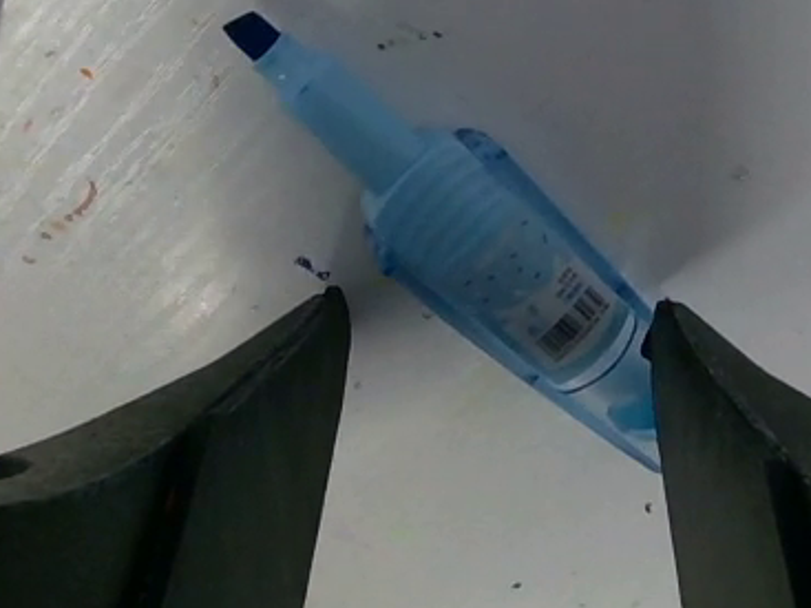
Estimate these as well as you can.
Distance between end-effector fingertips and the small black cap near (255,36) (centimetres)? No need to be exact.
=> 6 cm
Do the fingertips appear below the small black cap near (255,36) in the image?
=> yes
